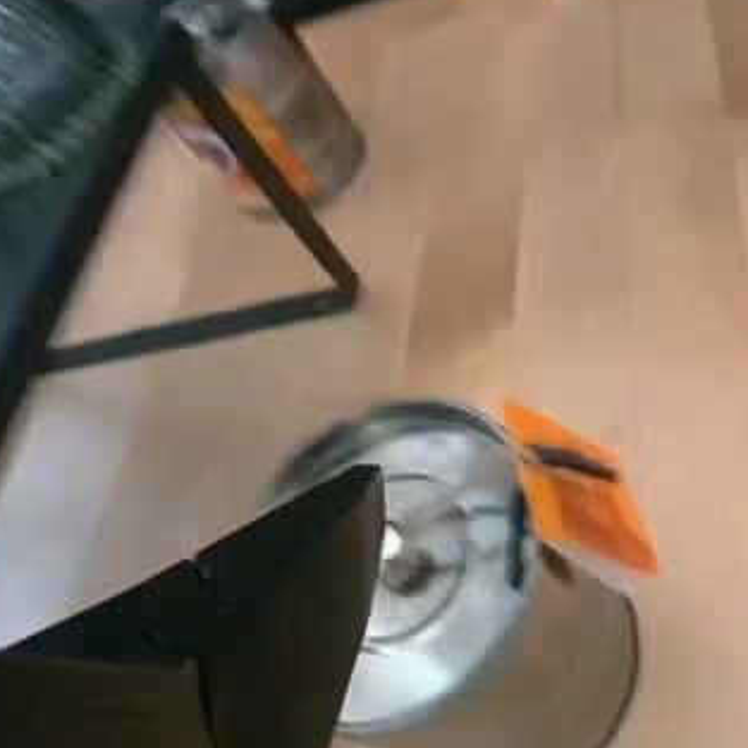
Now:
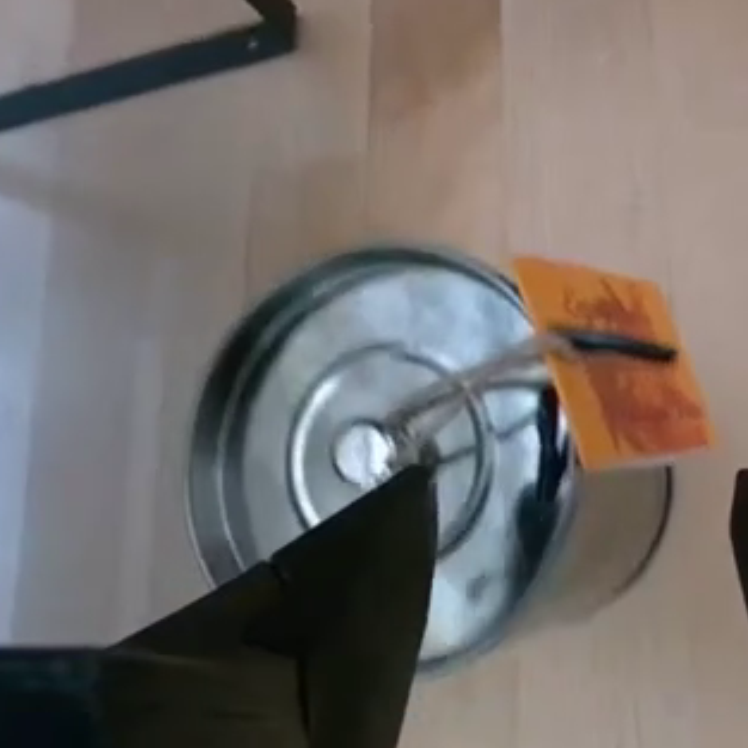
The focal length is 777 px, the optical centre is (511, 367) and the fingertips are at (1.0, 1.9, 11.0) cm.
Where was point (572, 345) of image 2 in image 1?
[540, 460]
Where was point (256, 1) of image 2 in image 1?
[333, 271]
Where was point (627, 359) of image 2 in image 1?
[582, 477]
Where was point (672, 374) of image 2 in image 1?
[616, 494]
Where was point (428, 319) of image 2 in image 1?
[439, 460]
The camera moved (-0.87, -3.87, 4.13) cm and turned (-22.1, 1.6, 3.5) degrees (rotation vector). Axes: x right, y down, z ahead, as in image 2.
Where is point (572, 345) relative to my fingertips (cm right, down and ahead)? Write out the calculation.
Match in image 1: (540, 460)
Lens distortion: small
With the camera's turn undone = (540, 460) rotated by (22.1, -1.6, -3.5) degrees = (515, 154)
Disparity in y = 154 - 345 = -191 px
Pixels from centre = 154 - 367 = -213 px
Depth = (focal length · move down - pixels from centre · move ahead) / disparity = (777 · (-3.87) - (-213) · 4.13) / (-191) = (-3006.99 - (-879.69)) / (-191) = -2127.3 / (-191) = 11.1 cm
Right of the camera = (x - centre x) · depth / focal length = (572 - 511) · 11.1 / 777 = 0.9 cm
Down from the camera = (y - centre y) · depth / focal length = (345 - 367) · 11.1 / 777 = -0.3 cm
Offset = (right, down, depth) - fingertips = (0.9, -0.3, 11.1) - (1.0, 1.9, 11.0) = (-0.1, -2.2, 0.1) cm
Is that point where the fingertips would close? no
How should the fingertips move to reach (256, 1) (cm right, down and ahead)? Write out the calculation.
Match in image 1: (333, 271)
Lens distortion: too large to triangulate
Depth by eye ≈ 25.5 cm
Right of the camera = (x - centre x) · depth / focal length = (256 - 511) · 25.5 / 777 = -8.4 cm
Down from the camera = (y - centre y) · depth / focal length = (1 - 367) · 25.5 / 777 = -12.0 cm
Offset = (right, down, depth) - fingertips = (-8.4, -12.0, 25.5) - (1.0, 1.9, 11.0) = (-9.4, -13.9, 14.5) cm
Is that point where the fingertips would close? no
